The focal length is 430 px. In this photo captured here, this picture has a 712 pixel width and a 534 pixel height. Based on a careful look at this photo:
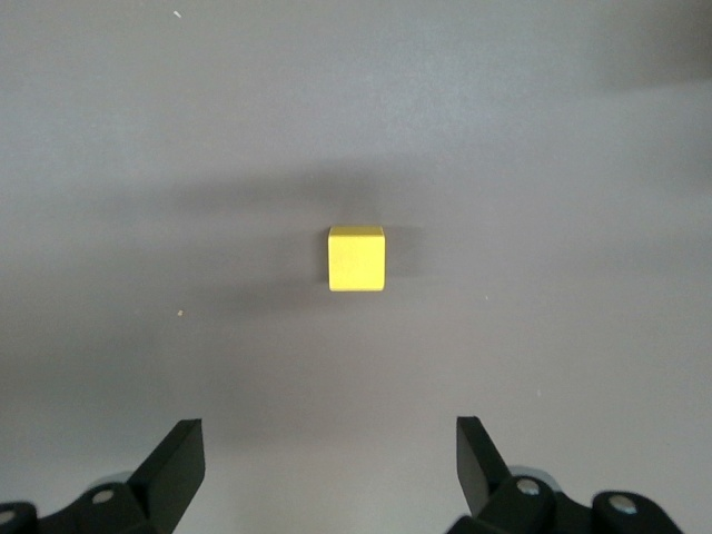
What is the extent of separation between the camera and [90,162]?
399 millimetres

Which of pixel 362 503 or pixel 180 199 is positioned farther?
pixel 362 503

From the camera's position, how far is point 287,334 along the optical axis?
0.45 meters

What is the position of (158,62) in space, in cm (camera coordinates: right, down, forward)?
(-17.5, -18.0, 37.4)

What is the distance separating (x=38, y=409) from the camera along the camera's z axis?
0.48 m

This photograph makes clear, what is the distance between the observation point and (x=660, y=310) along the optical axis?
0.43 meters

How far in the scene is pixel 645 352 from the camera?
44.8 centimetres

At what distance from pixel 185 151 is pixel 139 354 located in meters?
0.22

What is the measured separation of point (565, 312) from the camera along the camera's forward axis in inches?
17.18

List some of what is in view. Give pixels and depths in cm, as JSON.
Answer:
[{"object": "block", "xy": [356, 259], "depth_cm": 37.7}]

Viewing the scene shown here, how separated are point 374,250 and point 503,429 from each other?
0.27 meters

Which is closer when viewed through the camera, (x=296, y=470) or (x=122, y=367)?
(x=122, y=367)

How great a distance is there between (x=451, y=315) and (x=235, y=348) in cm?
22.8

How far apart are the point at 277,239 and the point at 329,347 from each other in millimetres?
125

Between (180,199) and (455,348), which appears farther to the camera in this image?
(455,348)

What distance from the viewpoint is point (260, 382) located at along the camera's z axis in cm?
46.5

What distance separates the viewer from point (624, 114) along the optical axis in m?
0.38

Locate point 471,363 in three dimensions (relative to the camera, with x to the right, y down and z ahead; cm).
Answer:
(11.9, 10.0, 45.5)
